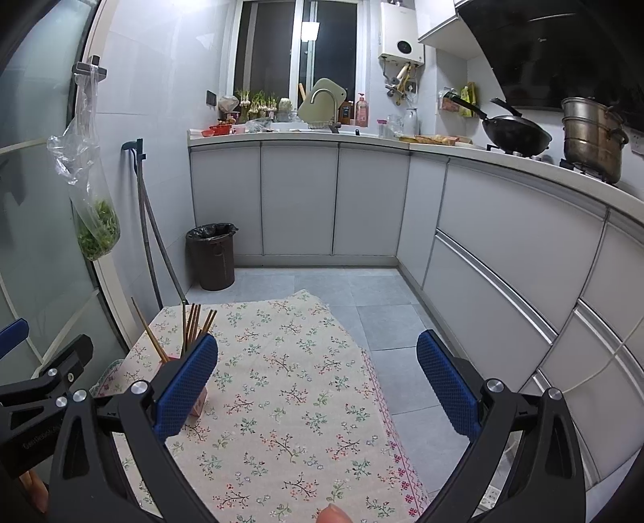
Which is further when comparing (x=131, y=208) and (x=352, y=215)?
(x=352, y=215)

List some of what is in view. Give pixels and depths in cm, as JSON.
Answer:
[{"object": "cream cloth", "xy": [290, 402], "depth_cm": 44.1}, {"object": "grey tiled floor", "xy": [386, 318], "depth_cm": 111.0}]

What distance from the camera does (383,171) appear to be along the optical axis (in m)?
1.260

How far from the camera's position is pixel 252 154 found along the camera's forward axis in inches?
46.08

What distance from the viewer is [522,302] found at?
0.512 metres

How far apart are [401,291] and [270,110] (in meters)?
1.547

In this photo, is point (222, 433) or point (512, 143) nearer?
point (222, 433)

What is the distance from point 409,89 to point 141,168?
1.864 metres

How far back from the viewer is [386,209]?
1.362 meters

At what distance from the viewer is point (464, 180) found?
2.557 ft

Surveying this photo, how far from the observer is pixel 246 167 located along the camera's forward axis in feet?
3.936

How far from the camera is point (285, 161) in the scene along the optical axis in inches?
47.35

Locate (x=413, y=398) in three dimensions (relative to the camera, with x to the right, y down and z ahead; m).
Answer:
(0.327, 0.451, 0.713)

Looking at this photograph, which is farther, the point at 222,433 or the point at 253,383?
the point at 253,383

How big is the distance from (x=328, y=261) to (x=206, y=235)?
72.8 centimetres

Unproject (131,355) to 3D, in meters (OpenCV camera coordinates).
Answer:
(-0.478, 0.230, 0.473)

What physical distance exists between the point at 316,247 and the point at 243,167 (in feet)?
2.024

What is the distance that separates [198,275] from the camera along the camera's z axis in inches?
48.14
